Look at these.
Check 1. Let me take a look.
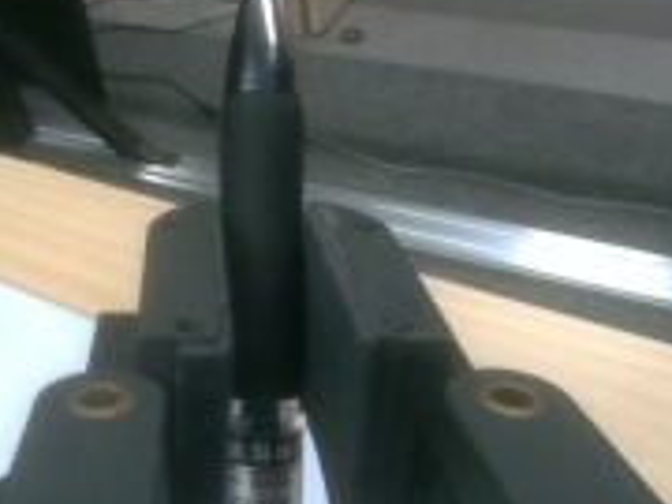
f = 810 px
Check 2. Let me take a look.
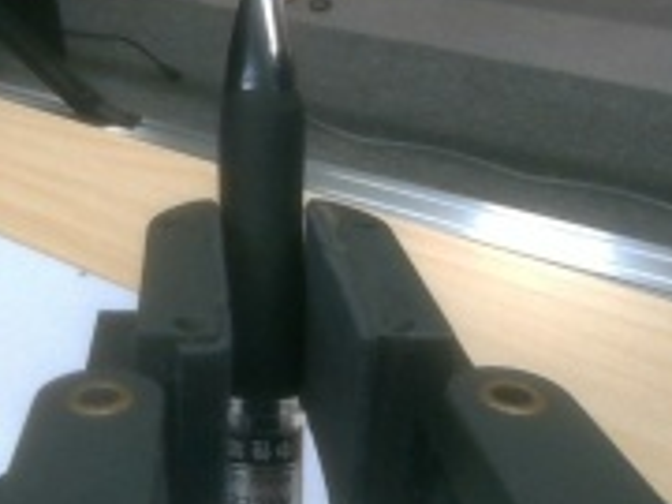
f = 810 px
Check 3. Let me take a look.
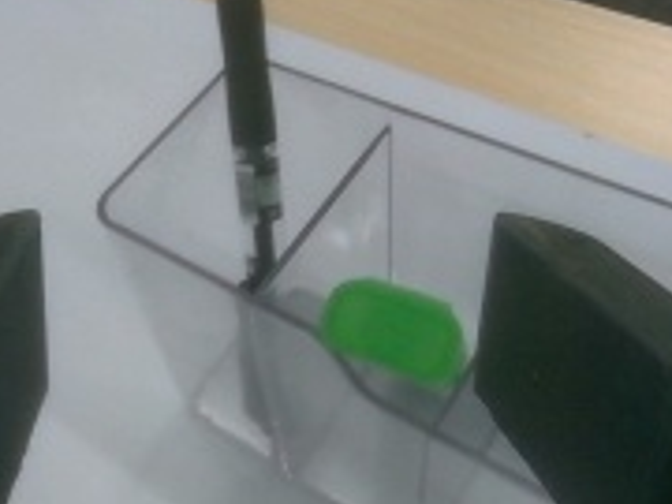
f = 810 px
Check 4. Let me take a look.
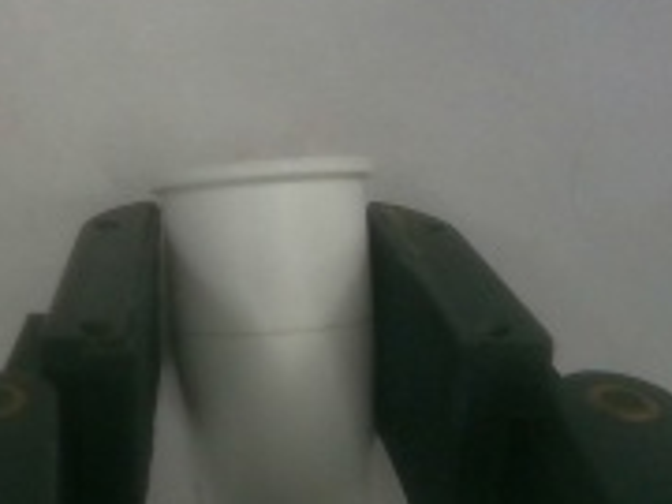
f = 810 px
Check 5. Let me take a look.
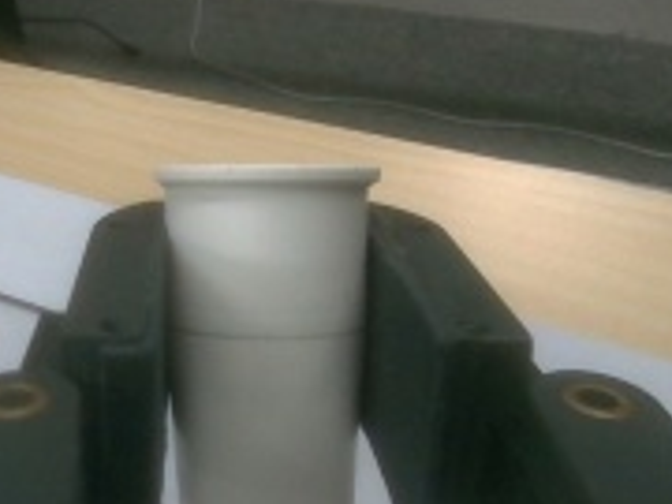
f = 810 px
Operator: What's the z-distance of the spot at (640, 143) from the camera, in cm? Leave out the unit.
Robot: 137.3
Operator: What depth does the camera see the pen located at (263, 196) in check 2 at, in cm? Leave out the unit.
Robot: 8.6
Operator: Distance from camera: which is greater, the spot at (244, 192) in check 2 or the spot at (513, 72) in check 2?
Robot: spot at (513, 72) in check 2
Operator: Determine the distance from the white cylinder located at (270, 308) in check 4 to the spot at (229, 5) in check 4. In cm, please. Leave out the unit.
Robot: 5.4
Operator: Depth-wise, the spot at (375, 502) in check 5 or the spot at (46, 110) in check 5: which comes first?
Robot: spot at (375, 502) in check 5
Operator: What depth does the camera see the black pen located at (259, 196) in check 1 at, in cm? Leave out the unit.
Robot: 8.6
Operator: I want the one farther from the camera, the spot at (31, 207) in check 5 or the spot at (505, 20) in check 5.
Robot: spot at (505, 20) in check 5
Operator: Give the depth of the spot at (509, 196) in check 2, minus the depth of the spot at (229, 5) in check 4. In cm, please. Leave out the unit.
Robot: 122.8
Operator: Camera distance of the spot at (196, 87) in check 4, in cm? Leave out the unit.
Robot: 11.4
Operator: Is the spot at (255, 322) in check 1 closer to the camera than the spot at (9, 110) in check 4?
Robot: Yep
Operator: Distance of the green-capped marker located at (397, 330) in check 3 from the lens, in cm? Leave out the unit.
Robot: 14.6
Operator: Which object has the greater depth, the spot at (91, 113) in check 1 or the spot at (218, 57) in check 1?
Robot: spot at (218, 57) in check 1
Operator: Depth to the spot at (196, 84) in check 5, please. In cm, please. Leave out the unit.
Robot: 150.5
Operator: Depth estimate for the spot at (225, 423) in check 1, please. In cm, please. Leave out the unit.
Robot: 7.1
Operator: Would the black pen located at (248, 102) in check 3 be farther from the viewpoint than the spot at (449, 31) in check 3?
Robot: Nope
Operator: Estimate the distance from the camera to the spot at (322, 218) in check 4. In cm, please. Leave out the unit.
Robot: 8.2
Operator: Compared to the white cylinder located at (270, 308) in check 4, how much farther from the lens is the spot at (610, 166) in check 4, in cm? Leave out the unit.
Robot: 4.3
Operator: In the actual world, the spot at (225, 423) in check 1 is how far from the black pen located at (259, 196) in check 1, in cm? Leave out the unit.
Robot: 2.6
